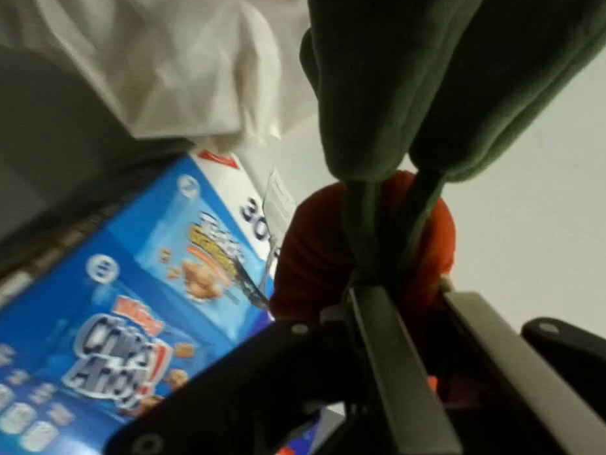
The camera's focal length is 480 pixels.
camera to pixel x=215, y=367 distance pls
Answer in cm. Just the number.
10.3

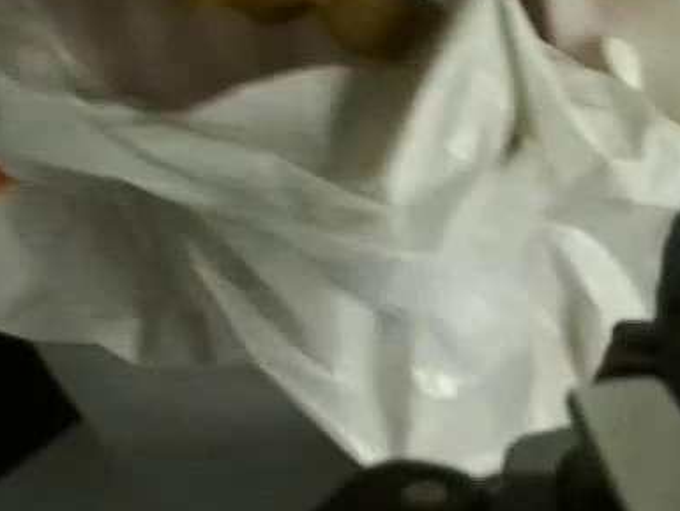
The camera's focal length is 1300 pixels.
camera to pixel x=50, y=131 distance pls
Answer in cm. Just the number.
34.6

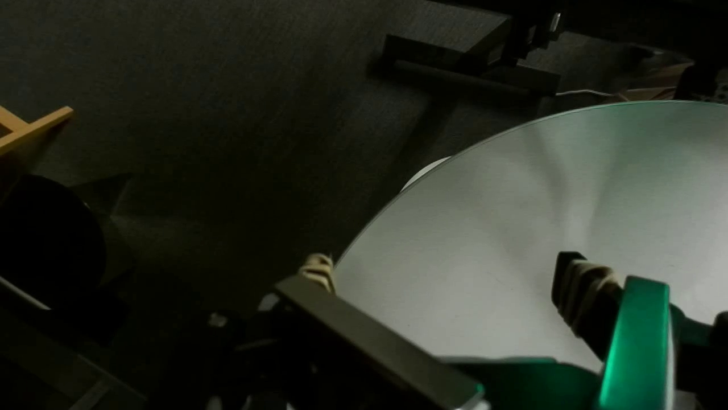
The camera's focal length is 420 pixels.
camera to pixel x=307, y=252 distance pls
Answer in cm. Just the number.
181.4

